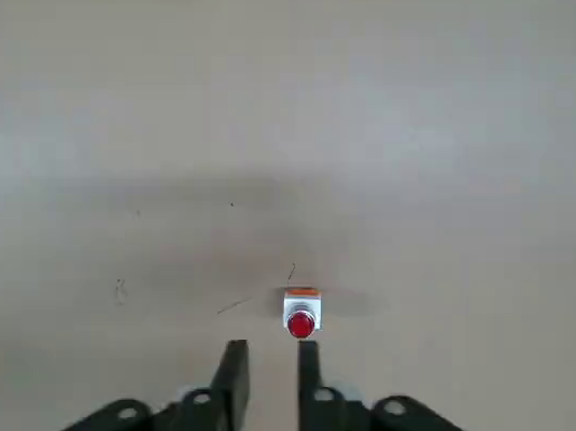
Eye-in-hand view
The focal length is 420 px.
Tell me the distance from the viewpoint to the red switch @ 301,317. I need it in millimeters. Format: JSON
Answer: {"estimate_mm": 384}
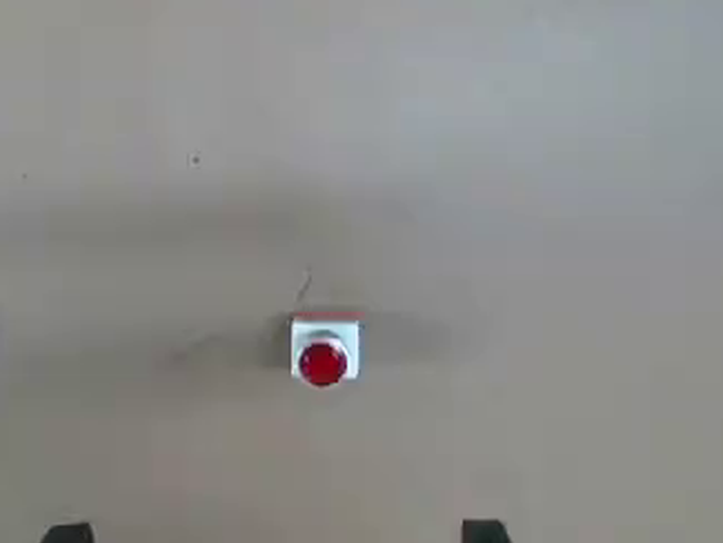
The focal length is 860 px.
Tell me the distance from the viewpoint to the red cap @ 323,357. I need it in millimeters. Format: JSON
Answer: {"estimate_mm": 449}
